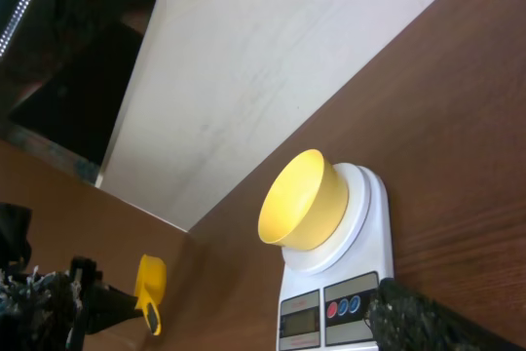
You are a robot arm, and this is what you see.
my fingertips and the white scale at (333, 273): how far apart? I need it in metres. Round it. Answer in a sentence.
The Euclidean distance from the gripper fingertips to the white scale is 0.26 meters.
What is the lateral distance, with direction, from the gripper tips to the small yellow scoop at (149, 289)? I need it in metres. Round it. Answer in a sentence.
The left-right offset of the small yellow scoop at (149, 289) with respect to the end effector is 0.09 meters to the left.
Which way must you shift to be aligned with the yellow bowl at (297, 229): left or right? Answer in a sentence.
In the photo, the yellow bowl at (297, 229) is found to the right of the gripper.
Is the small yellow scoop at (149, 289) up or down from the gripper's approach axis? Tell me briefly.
You'd move down.
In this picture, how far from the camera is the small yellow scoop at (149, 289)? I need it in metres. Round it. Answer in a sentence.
The depth of the small yellow scoop at (149, 289) is 0.36 meters.
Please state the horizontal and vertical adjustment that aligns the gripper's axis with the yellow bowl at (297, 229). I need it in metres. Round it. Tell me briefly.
It's 0.07 meters to the right and 0.11 meters down.
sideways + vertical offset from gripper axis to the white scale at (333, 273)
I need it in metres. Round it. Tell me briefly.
Move 0.11 meters to the right and 0.15 meters down.
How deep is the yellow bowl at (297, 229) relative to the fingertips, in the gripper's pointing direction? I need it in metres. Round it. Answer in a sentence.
For the fingertips to be even with the yellow bowl at (297, 229), the arm must advance 0.19 meters.
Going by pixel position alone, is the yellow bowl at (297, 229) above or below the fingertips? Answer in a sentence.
In the picture, the yellow bowl at (297, 229) is above the fingertips.
